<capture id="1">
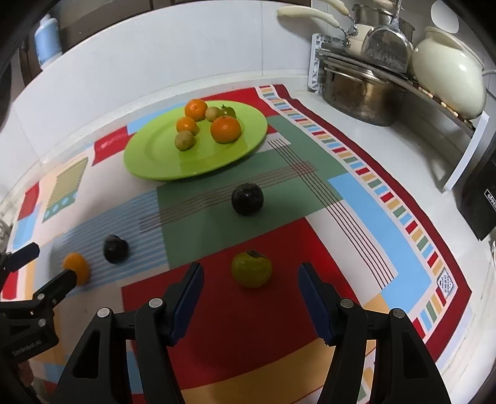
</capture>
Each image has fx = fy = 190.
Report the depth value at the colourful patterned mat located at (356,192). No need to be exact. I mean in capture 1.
19 centimetres
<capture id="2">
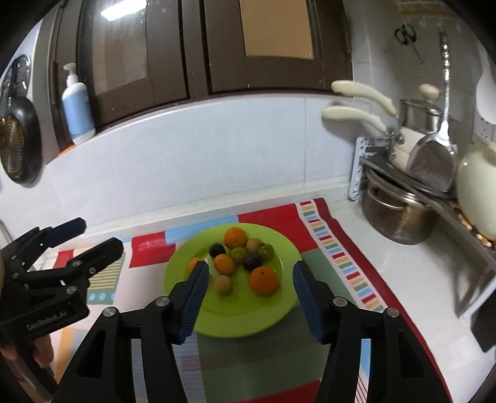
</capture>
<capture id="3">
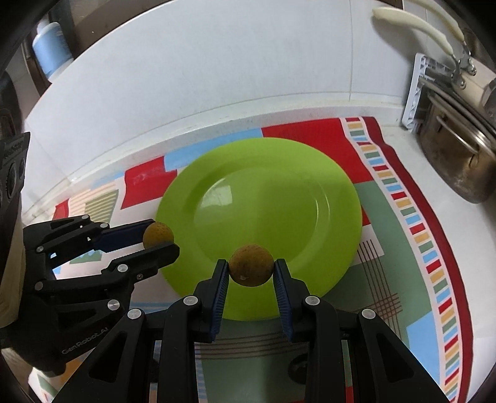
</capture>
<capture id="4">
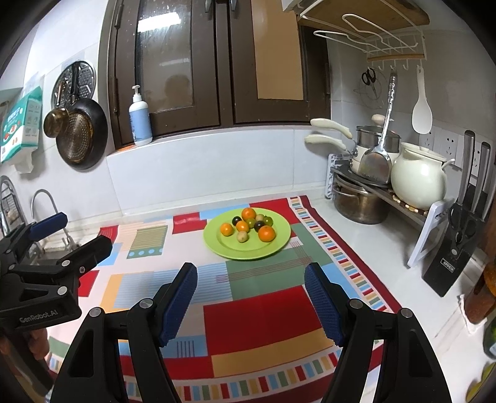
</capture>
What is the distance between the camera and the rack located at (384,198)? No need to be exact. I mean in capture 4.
38 centimetres
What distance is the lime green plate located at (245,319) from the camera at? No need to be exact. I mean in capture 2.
22 centimetres
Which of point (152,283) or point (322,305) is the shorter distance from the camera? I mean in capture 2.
Point (322,305)
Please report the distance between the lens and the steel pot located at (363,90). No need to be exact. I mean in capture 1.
26 centimetres
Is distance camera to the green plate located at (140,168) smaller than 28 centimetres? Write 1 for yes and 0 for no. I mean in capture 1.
1
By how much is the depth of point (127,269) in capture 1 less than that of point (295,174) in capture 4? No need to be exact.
46 centimetres
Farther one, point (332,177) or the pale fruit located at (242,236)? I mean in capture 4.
Point (332,177)
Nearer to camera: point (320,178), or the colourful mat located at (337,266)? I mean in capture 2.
The colourful mat located at (337,266)
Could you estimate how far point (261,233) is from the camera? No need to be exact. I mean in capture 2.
34 centimetres
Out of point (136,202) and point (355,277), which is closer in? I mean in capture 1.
Point (355,277)
